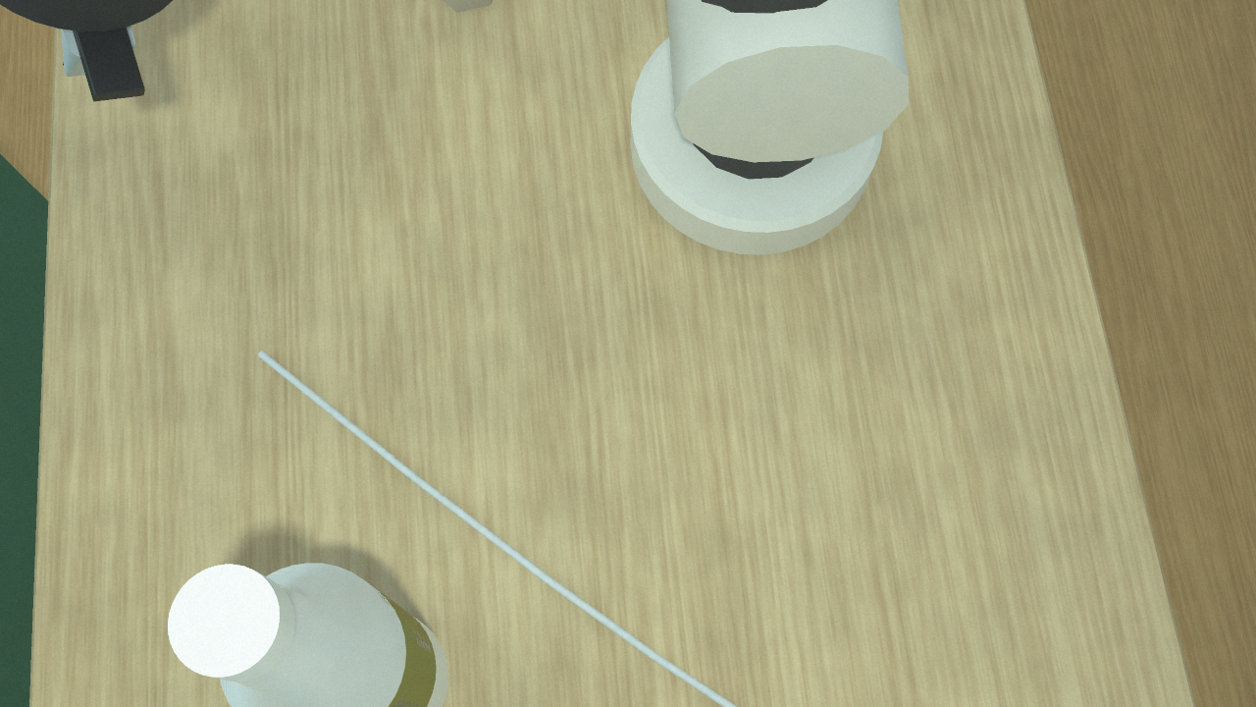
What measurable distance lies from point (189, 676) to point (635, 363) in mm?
246

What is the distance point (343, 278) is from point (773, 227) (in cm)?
21.1

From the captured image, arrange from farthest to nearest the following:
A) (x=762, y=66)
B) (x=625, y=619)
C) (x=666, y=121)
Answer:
1. (x=666, y=121)
2. (x=625, y=619)
3. (x=762, y=66)

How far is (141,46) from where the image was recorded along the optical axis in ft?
2.166

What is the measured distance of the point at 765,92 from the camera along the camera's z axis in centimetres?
49.2

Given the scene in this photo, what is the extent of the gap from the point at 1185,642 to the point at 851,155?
85.7 cm

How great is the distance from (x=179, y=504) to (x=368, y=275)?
13.9cm

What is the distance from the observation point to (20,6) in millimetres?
426

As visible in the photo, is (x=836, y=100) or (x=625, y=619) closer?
(x=836, y=100)

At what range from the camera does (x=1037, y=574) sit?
1.885 ft

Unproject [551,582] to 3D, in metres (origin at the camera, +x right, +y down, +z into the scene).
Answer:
(-0.034, 0.103, 0.569)

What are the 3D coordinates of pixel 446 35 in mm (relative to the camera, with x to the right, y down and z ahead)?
(-95, -167, 663)

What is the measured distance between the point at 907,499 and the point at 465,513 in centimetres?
20.4

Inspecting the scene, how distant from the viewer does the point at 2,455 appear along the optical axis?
3.506 feet

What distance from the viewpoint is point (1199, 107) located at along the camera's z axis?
142.0 centimetres

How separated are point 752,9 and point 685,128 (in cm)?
6.4

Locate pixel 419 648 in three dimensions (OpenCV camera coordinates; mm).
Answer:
(-80, 113, 483)

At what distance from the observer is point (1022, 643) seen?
22.24 inches

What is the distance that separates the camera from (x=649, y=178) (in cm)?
60.7

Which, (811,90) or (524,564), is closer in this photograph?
(811,90)

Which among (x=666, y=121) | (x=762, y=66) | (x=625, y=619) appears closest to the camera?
(x=762, y=66)

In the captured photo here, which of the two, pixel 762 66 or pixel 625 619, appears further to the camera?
pixel 625 619

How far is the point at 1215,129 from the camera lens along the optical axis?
1.411 m
